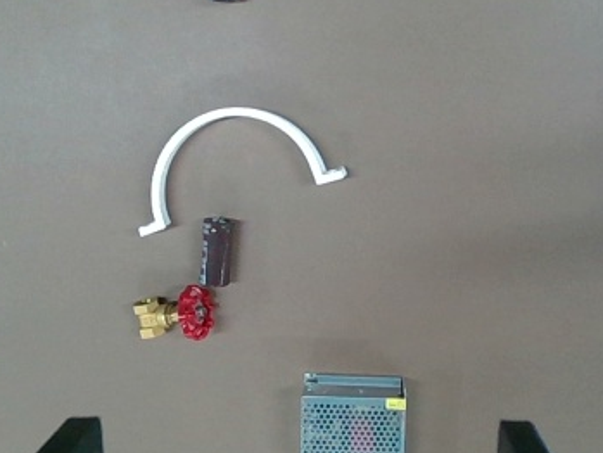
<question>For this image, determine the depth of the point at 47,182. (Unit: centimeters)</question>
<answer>approximately 65.5cm</answer>
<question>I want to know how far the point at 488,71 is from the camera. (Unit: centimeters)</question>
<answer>approximately 60.3cm</answer>
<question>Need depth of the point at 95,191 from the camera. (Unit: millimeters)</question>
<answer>approximately 653mm</answer>
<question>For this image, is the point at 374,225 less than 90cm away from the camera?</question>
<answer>yes</answer>
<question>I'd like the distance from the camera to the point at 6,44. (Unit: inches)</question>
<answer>approximately 24.9in</answer>
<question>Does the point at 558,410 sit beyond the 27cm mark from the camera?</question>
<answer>yes</answer>
